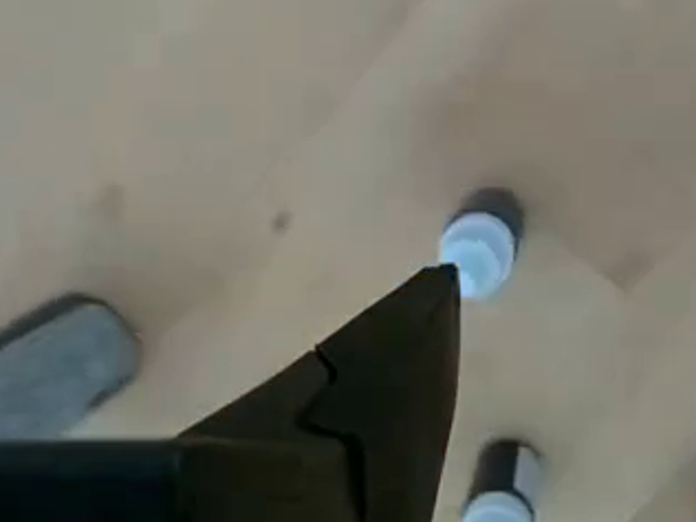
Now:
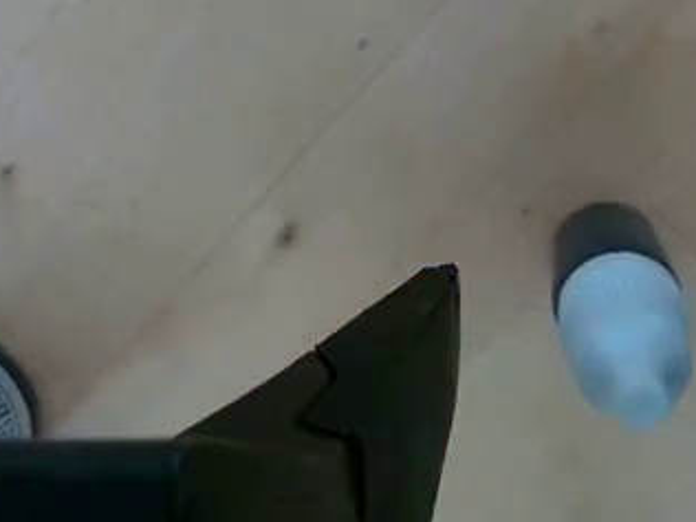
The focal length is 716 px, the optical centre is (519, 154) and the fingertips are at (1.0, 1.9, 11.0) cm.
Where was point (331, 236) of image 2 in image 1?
[312, 222]
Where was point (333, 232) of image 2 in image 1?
[314, 219]
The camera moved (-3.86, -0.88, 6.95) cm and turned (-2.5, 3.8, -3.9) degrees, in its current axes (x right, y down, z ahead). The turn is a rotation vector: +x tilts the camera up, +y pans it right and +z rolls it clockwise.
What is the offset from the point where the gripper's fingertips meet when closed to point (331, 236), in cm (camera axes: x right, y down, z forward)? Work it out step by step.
Same point in image 1: (312, 222)
Lens distortion: small
Without the rotation = (312, 222) rotated by (2.5, -3.8, 3.9) degrees = (257, 176)
Parallax in x = 257 - 331 = -74 px
Pixels from centre = 257 - 519 = -262 px
Depth = (focal length * move right - pixels from centre * move ahead) / parallax = (716 * (-3.86) - (-262) * 6.95) / (-74) = (-2763.76 - (-1820.9)) / (-74) = -942.86 / (-74) = 12.7 cm
Right of the camera = (x - centre x) * depth / focal length = (331 - 519) * 12.7 / 716 = -3.3 cm
Down from the camera = (y - centre y) * depth / focal length = (236 - 154) * 12.7 / 716 = 1.5 cm
From the fingertips = (right, down, depth) - fingertips = (-3.3, 1.5, 12.7) - (1.0, 1.9, 11.0) = (-4.3, -0.4, 1.7) cm
Would closing now pinch that exact spot? no
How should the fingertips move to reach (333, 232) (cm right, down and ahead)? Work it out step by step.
Same point in image 1: (314, 219)
Lens distortion: small
Without the rotation = (314, 219) rotated by (2.5, -3.8, 3.9) degrees = (259, 173)
Parallax in x = 259 - 333 = -74 px
Pixels from centre = 259 - 519 = -260 px
Depth = (focal length * move right - pixels from centre * move ahead) / parallax = (716 * (-3.86) - (-260) * 6.95) / (-74) = (-2763.76 - (-1807)) / (-74) = -956.76 / (-74) = 12.9 cm
Right of the camera = (x - centre x) * depth / focal length = (333 - 519) * 12.9 / 716 = -3.4 cm
Down from the camera = (y - centre y) * depth / focal length = (232 - 154) * 12.9 / 716 = 1.4 cm
From the fingertips = (right, down, depth) - fingertips = (-3.4, 1.4, 12.9) - (1.0, 1.9, 11.0) = (-4.4, -0.5, 1.9) cm
Would closing now pinch that exact spot? no
